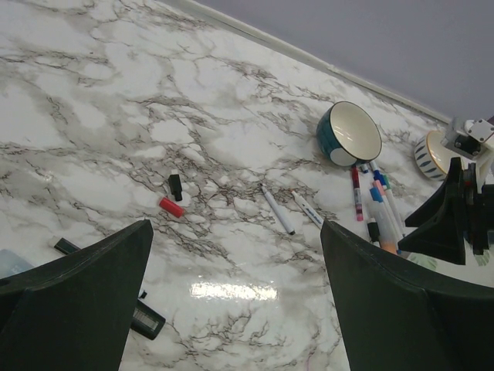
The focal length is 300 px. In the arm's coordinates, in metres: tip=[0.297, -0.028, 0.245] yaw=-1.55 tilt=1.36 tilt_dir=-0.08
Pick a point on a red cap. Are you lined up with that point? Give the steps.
Red cap: at (170, 206)
Going straight down, the gripper lands at: (155, 290)
Gap right in the image ≈ 0.004 m
Gap up in the image ≈ 0.098 m
Image right, in the arm's axes = (cos(yaw), sin(yaw)) = (cos(-1.55), sin(-1.55)) = (0.021, -1.000)
Image up, in the arm's axes = (-sin(yaw), cos(yaw)) = (1.000, 0.021)
Move = gap right * image right + gap up * image up = 0.004 * (0.021, -1.000) + 0.098 * (1.000, 0.021) = (0.098, -0.002) m
Target = tip + move = (0.297, -0.028) + (0.098, -0.002) = (0.395, -0.030) m
Distance to move = sqrt(0.098^2 + (-0.002)^2) = 0.098 m
Lined up (within 0.02 m)? 0.098 >= 0.02, so no
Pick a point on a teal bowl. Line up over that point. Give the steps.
Teal bowl: at (347, 133)
Going straight down, the gripper lands at: (155, 290)
Gap right in the image ≈ 0.266 m
Gap up in the image ≈ 0.257 m
Image right, in the arm's axes = (cos(yaw), sin(yaw)) = (cos(-1.55), sin(-1.55)) = (0.021, -1.000)
Image up, in the arm's axes = (-sin(yaw), cos(yaw)) = (1.000, 0.021)
Move = gap right * image right + gap up * image up = 0.266 * (0.021, -1.000) + 0.257 * (1.000, 0.021) = (0.263, -0.261) m
Target = tip + move = (0.297, -0.028) + (0.263, -0.261) = (0.560, -0.289) m
Distance to move = sqrt(0.263^2 + (-0.261)^2) = 0.371 m
Already lined up (within 0.02 m)? 0.371 >= 0.02, so no
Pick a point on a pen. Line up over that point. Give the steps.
Pen: at (270, 199)
Going straight down, the gripper lands at: (155, 290)
Gap right in the image ≈ 0.146 m
Gap up in the image ≈ 0.137 m
Image right, in the arm's axes = (cos(yaw), sin(yaw)) = (cos(-1.55), sin(-1.55)) = (0.021, -1.000)
Image up, in the arm's axes = (-sin(yaw), cos(yaw)) = (1.000, 0.021)
Move = gap right * image right + gap up * image up = 0.146 * (0.021, -1.000) + 0.137 * (1.000, 0.021) = (0.140, -0.143) m
Target = tip + move = (0.297, -0.028) + (0.140, -0.143) = (0.437, -0.171) m
Distance to move = sqrt(0.140^2 + (-0.143)^2) = 0.200 m
Already lined up (within 0.02 m)? 0.200 >= 0.02, so no
